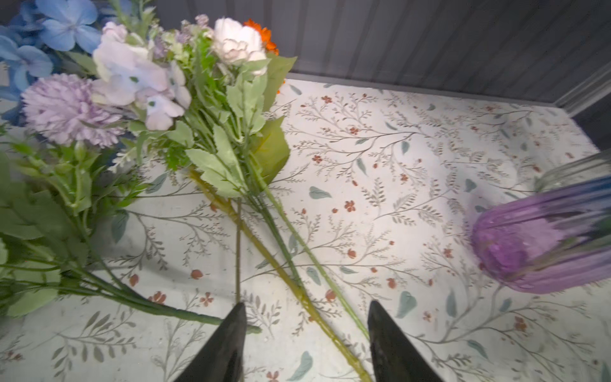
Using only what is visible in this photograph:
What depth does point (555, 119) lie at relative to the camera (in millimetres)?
490

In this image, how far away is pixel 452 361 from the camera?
0.752 feet

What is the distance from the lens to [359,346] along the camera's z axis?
0.220 meters

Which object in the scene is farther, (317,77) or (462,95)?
(462,95)

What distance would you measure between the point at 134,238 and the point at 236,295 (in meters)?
0.124

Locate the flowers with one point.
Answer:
(185, 99)

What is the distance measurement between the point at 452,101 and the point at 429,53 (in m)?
0.106

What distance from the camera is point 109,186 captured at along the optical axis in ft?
0.719

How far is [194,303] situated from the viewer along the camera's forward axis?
211 mm

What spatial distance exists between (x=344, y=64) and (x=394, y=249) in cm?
34.2

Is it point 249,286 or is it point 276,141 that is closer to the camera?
point 249,286

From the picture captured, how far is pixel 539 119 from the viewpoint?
479mm

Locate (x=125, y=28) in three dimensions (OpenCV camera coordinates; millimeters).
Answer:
(-138, -116, 163)

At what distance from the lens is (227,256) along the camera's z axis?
0.775 feet

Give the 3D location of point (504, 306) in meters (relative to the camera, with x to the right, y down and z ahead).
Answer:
(0.250, 0.135, 0.268)

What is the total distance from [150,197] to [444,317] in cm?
36.6

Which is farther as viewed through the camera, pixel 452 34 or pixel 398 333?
pixel 452 34

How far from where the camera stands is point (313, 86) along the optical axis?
15.37 inches
